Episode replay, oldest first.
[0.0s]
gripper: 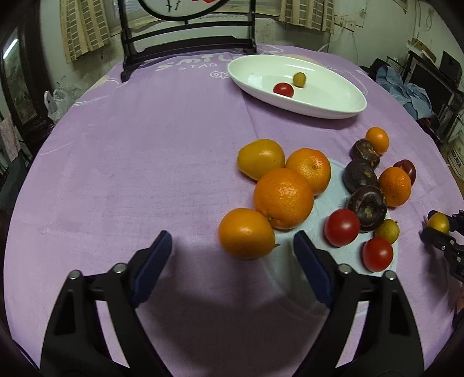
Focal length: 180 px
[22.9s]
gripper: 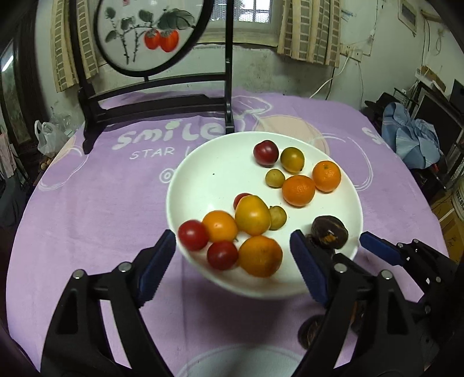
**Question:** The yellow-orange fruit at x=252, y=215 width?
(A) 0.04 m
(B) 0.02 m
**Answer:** (A) 0.04 m

